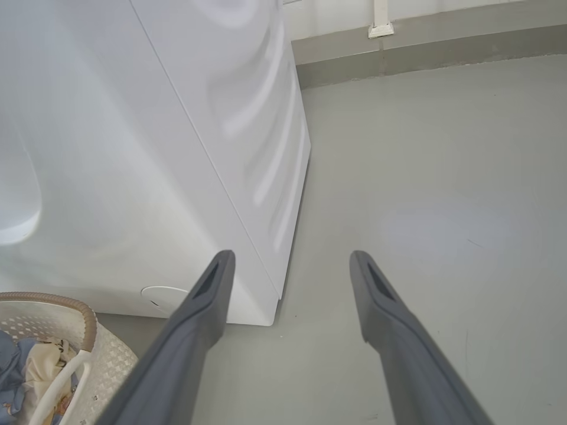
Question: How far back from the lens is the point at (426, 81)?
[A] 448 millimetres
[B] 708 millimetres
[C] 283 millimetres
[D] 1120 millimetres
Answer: [B]

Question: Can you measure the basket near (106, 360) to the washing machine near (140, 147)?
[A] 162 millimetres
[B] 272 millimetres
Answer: [B]

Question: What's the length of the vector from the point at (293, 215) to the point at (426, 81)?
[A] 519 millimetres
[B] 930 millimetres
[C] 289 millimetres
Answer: [A]

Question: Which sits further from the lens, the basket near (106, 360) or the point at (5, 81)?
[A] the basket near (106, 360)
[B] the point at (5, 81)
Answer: [A]

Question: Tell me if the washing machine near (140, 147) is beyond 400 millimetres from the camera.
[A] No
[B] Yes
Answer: [A]

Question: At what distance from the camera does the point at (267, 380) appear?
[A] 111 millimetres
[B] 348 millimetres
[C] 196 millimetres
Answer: [B]

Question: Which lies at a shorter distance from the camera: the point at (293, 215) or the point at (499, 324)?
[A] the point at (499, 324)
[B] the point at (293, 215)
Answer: [A]

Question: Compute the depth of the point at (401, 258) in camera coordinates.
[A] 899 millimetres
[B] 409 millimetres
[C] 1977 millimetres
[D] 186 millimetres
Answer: [B]

